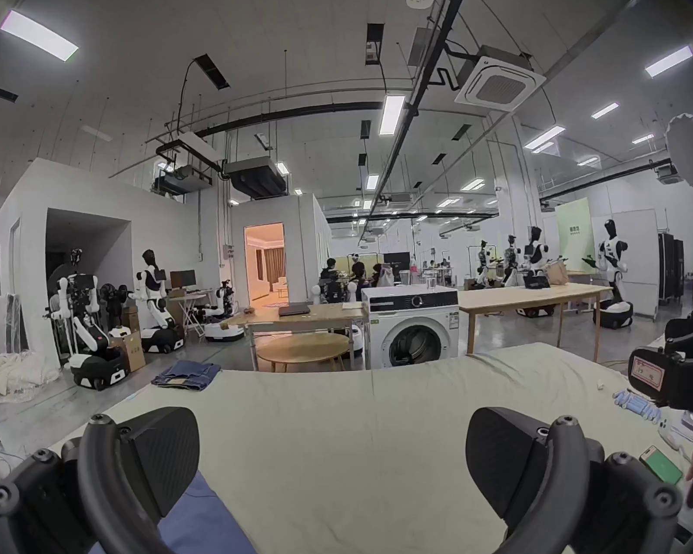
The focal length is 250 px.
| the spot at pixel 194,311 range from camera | 365 centimetres |
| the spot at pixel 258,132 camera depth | 618 centimetres |
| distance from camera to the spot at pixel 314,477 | 42 centimetres |
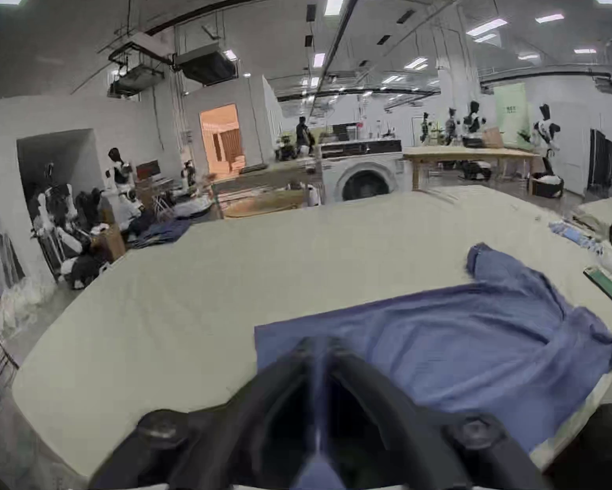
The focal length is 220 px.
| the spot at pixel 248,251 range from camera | 70 centimetres |
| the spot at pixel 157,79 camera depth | 372 centimetres |
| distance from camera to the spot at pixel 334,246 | 65 centimetres |
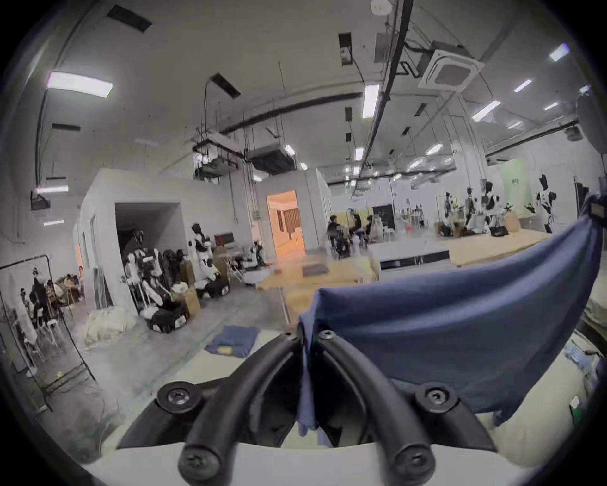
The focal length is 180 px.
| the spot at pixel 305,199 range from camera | 615 centimetres |
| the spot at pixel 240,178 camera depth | 571 centimetres |
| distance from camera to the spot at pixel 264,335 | 95 centimetres |
